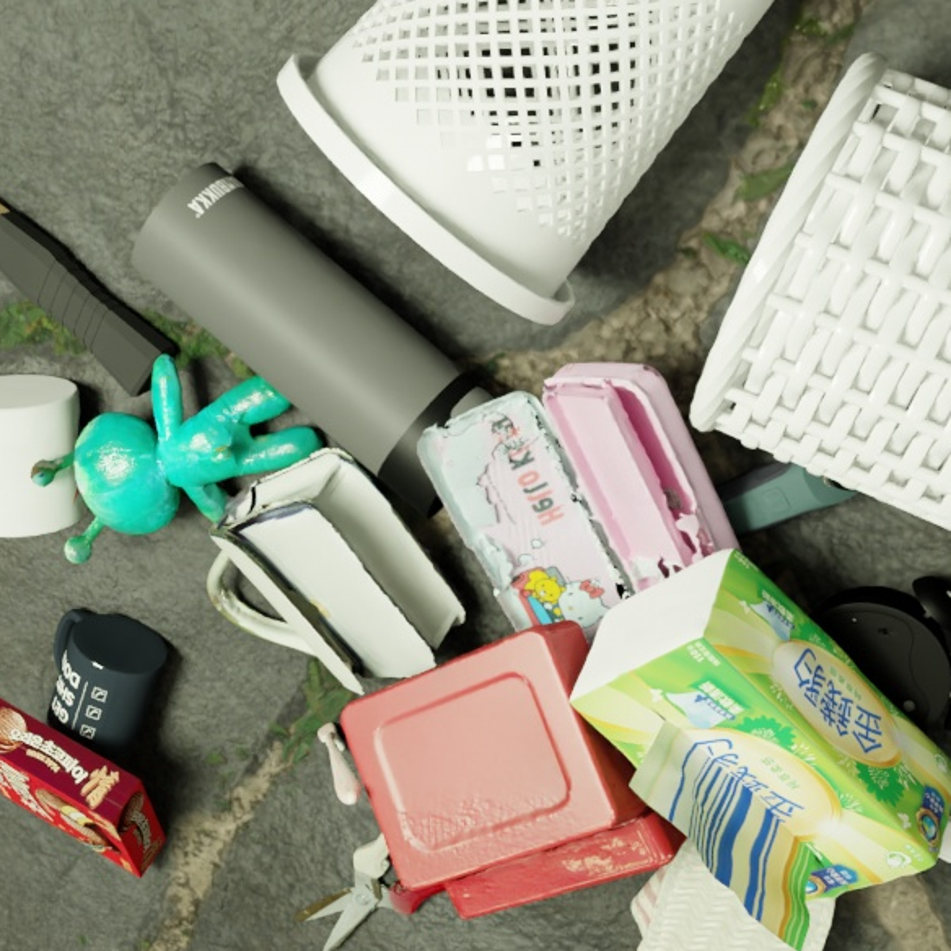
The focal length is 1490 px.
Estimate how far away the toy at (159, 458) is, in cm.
98.8
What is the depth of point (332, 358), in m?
0.87
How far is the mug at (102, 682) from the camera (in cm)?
110.2
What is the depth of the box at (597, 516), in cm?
85.9
